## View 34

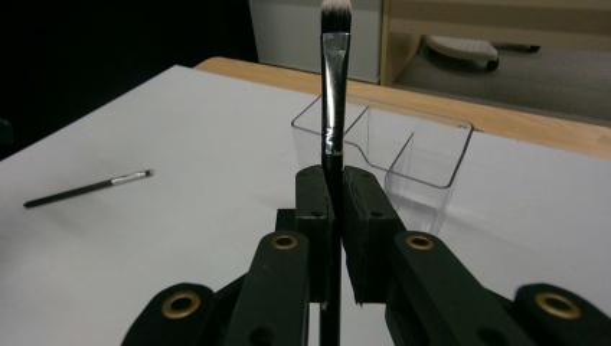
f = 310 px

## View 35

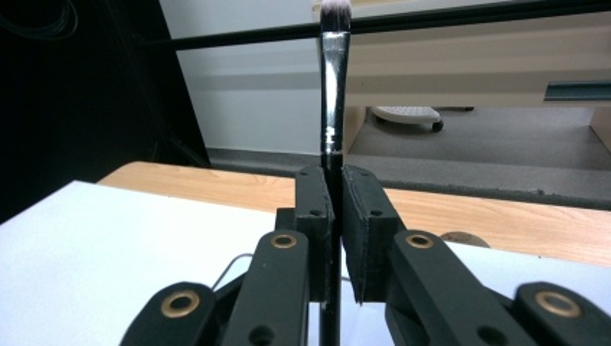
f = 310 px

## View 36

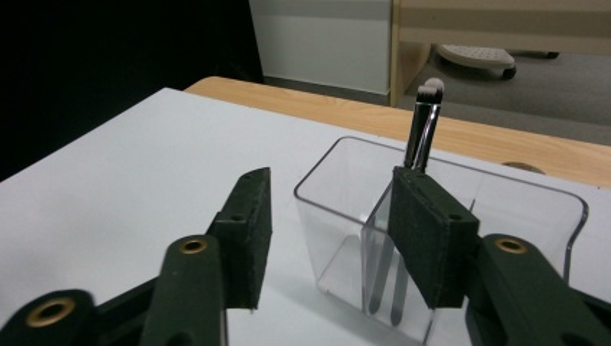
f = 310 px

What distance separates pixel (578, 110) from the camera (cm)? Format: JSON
{"answer_cm": 133.2}
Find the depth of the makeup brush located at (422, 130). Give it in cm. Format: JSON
{"answer_cm": 16.6}
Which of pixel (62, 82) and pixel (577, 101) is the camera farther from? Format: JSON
{"answer": "pixel (577, 101)"}
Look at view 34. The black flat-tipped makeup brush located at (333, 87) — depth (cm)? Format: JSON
{"answer_cm": 8.8}
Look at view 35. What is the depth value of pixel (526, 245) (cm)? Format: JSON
{"answer_cm": 28.0}
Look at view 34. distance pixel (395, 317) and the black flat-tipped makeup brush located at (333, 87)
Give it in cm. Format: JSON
{"answer_cm": 6.1}
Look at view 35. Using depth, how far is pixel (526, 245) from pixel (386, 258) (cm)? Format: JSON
{"answer_cm": 27.5}
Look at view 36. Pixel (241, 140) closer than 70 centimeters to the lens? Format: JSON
{"answer": true}
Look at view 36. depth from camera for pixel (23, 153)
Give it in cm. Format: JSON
{"answer_cm": 100.2}
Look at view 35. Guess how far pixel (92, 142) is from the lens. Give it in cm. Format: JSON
{"answer_cm": 128.5}
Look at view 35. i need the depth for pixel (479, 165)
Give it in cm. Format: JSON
{"answer_cm": 141.8}
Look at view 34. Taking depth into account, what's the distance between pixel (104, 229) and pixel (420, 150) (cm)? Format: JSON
{"answer_cm": 32.5}
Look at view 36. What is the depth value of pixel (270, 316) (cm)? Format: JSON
{"answer_cm": 22.3}
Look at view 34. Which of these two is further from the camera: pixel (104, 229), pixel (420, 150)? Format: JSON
{"answer": "pixel (104, 229)"}
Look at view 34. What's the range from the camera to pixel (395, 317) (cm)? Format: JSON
{"answer_cm": 7.1}
